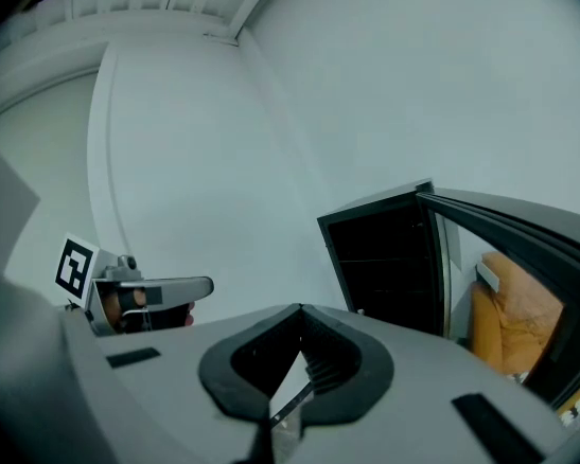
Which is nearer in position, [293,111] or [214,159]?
[214,159]

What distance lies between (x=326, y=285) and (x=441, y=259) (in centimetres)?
80.6

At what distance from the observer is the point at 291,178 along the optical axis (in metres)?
0.98

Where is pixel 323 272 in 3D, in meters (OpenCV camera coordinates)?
(0.221, 0.270, 1.018)

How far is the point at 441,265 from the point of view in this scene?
26.8 centimetres

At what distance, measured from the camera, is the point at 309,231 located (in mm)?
1001

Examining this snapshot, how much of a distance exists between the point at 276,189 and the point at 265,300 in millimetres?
611

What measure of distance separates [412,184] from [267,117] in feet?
3.22

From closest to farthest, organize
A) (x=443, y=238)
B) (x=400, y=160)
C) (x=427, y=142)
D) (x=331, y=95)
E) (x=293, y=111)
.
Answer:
(x=443, y=238), (x=427, y=142), (x=400, y=160), (x=331, y=95), (x=293, y=111)

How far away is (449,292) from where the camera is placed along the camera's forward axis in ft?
0.89

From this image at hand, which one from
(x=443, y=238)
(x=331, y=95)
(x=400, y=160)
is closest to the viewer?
(x=443, y=238)

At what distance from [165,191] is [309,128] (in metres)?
0.80

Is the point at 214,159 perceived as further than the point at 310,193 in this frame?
No

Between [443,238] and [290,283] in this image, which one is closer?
[443,238]

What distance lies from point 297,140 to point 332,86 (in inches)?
13.94

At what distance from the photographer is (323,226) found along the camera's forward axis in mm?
562

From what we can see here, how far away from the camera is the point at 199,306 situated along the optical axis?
0.60m

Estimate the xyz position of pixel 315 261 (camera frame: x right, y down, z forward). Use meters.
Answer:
(0.159, 0.185, 0.993)

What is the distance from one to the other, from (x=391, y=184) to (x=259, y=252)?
713 mm

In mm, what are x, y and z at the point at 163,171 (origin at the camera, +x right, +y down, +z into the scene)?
(-556, -261, 583)

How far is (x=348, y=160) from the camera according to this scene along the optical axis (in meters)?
0.73

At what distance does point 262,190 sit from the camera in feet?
2.82

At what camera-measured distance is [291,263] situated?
890mm
